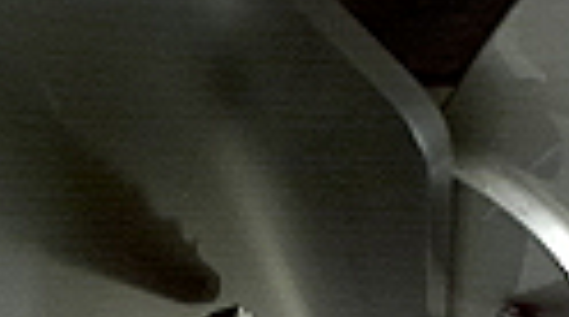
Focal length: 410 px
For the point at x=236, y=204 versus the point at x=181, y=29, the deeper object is the point at x=236, y=204.
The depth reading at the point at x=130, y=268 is 11cm.
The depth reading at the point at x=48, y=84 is 9cm.
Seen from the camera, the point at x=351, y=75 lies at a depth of 10cm.
